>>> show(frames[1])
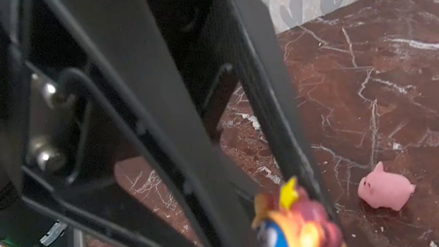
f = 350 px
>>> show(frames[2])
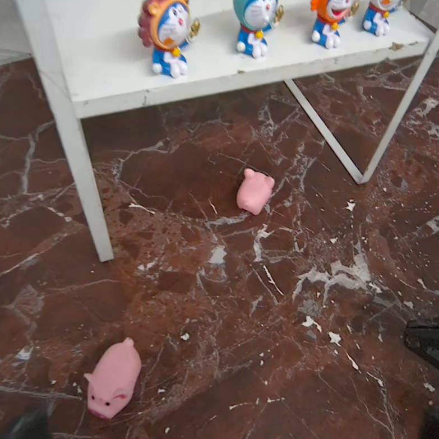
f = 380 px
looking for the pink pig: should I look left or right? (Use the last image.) Left.
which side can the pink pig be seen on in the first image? Right.
